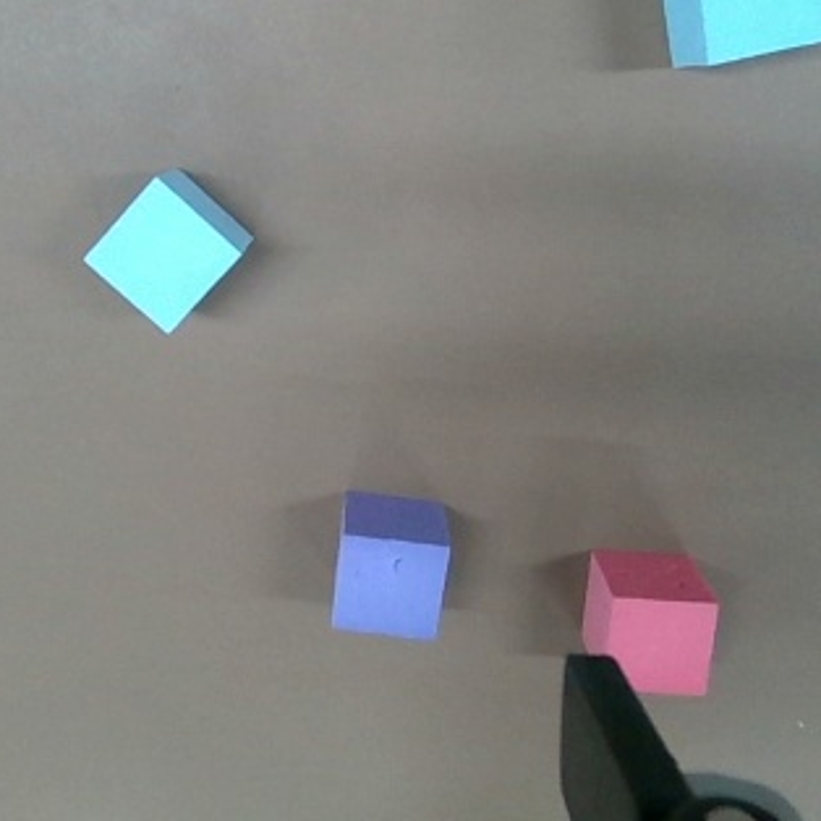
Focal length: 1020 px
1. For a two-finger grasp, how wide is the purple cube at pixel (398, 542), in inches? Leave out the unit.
2.4
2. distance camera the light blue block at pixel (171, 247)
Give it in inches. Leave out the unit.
20.8
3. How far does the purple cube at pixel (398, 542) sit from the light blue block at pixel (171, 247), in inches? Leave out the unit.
8.1
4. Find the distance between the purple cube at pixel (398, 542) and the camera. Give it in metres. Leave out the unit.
0.567
